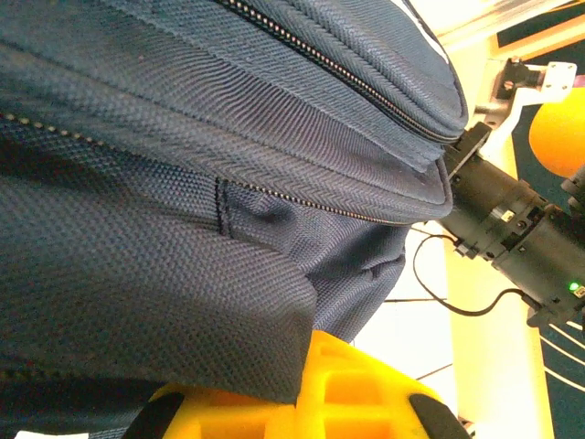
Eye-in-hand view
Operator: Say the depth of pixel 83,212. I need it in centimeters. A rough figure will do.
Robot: 6 cm
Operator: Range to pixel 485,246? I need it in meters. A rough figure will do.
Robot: 0.24 m
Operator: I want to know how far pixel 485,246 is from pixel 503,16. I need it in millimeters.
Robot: 623 mm
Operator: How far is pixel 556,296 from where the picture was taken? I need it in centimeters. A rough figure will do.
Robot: 22 cm
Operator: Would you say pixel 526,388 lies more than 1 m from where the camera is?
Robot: No
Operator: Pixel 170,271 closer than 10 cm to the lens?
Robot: Yes
